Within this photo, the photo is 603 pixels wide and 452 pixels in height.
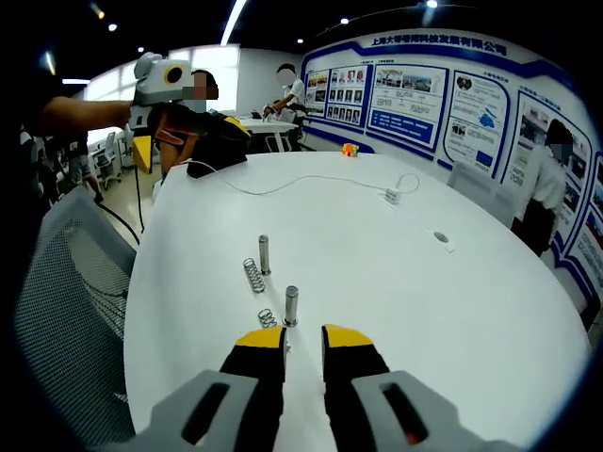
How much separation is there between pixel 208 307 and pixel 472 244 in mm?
569

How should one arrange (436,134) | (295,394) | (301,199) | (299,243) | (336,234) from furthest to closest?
(436,134) > (301,199) > (336,234) > (299,243) > (295,394)

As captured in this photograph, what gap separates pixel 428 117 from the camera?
5.355ft

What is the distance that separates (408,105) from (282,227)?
2.475 m

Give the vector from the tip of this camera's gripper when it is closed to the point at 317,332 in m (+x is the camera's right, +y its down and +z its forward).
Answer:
(0.010, 0.046, 0.070)

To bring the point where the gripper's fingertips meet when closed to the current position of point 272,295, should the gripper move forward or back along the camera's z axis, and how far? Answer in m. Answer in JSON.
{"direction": "forward", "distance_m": 0.106}

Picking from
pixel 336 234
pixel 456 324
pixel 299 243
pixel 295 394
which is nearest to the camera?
pixel 295 394

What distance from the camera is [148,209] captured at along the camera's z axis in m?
1.809

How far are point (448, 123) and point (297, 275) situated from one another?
7.449ft

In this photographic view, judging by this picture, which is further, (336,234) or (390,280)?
(336,234)

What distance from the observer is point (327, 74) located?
9.541 feet

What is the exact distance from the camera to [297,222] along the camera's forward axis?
0.369 meters

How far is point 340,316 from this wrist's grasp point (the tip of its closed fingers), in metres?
0.103

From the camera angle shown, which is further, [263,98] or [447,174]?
[263,98]

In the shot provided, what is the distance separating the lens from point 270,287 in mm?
241

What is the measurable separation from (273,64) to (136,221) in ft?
14.089

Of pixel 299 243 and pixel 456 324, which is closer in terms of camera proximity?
pixel 456 324

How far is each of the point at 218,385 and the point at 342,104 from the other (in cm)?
364.5

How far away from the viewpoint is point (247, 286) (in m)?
0.238

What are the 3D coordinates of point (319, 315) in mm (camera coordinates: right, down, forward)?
(17, 95, 213)

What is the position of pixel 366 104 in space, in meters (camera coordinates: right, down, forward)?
(0.913, -1.885, 2.381)

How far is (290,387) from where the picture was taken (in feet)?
0.467

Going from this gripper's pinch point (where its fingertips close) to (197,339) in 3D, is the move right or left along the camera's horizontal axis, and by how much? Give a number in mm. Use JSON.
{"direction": "left", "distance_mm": 118}

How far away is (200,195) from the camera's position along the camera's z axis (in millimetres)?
433

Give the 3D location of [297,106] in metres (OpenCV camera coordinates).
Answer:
(-0.101, -1.683, 2.267)

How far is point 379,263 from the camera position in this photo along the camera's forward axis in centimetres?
29.6

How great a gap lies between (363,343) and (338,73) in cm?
387.3
